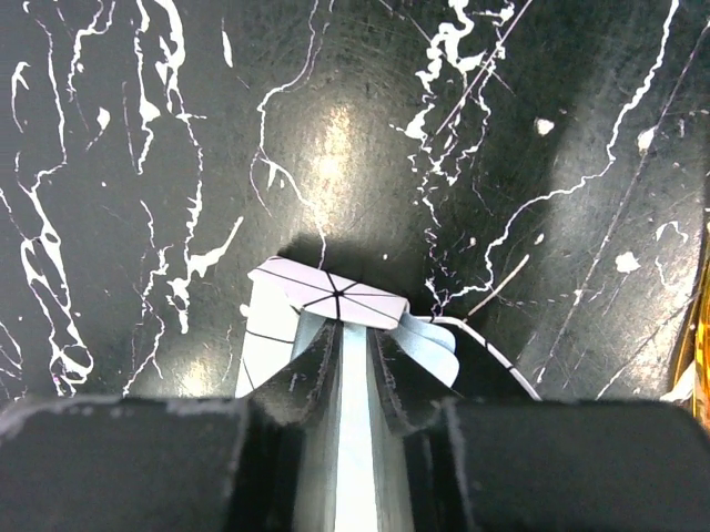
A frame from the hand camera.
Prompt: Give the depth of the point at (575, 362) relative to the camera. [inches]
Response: Roughly 5.8 inches.

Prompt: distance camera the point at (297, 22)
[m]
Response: Roughly 0.132 metres.

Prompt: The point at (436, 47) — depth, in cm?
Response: Roughly 12.4 centimetres.

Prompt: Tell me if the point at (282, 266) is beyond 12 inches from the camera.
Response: No.

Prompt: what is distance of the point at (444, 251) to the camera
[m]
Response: Roughly 0.145 metres.

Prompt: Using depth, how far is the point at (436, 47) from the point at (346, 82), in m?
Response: Roughly 0.029 metres.

